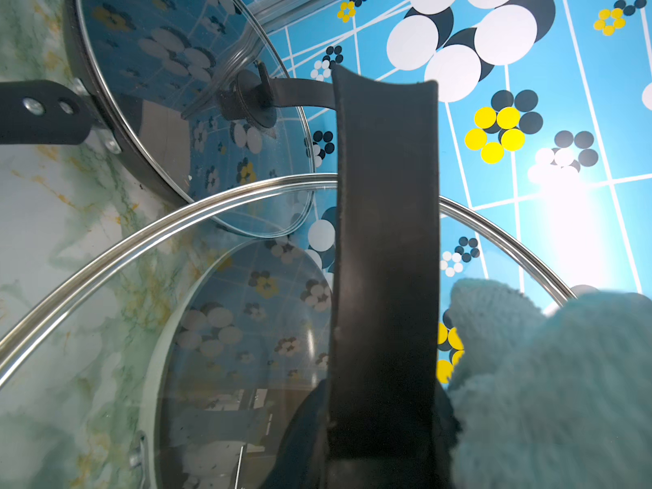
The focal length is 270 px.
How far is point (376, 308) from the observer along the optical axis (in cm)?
7.9

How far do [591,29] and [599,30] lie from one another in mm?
11

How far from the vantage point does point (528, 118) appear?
0.380 m

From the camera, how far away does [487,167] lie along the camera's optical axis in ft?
1.322

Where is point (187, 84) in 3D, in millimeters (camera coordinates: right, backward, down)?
(-144, -314, -160)

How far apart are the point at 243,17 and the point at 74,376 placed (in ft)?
1.380

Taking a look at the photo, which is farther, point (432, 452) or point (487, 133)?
point (487, 133)

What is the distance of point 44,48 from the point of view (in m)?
0.275

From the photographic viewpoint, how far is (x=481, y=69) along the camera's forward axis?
412 mm

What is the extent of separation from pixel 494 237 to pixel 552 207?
296 mm

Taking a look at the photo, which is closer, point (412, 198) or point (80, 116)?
point (412, 198)

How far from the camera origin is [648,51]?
12.52 inches

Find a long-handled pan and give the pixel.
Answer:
[23, 112]

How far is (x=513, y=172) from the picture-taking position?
1.272 ft

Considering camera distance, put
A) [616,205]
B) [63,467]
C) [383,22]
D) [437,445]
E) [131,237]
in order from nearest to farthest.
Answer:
[437,445] < [131,237] < [63,467] < [616,205] < [383,22]

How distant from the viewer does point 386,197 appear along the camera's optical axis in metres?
0.082

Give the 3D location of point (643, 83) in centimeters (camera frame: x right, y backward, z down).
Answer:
(45.2, -32.0, -21.5)

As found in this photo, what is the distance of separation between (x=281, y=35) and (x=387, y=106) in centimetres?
61.9
